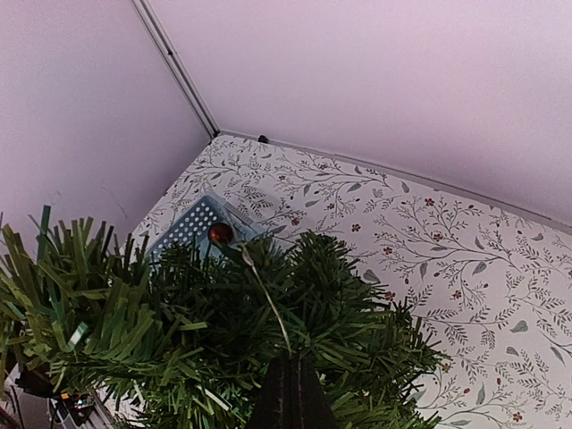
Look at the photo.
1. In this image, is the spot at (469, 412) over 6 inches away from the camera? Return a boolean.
True
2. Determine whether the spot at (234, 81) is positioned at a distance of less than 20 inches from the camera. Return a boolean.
False
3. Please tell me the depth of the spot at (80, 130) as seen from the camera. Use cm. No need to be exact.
58 centimetres.
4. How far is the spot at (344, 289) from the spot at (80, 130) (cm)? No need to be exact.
72 centimetres.
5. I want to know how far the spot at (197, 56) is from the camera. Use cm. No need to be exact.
66 centimetres.
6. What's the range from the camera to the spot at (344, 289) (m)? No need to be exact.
0.13 metres.
